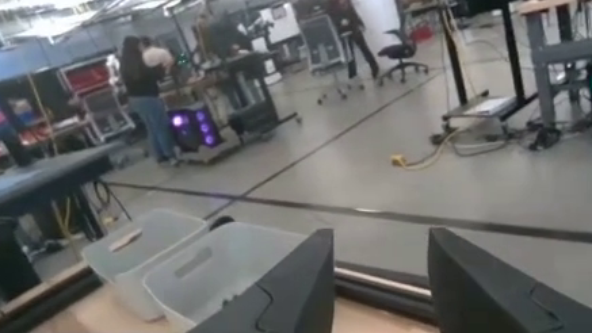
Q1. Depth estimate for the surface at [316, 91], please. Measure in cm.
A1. Estimated at 552.9 cm.

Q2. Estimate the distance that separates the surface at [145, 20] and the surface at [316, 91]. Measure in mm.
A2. Best guess: 2142 mm.

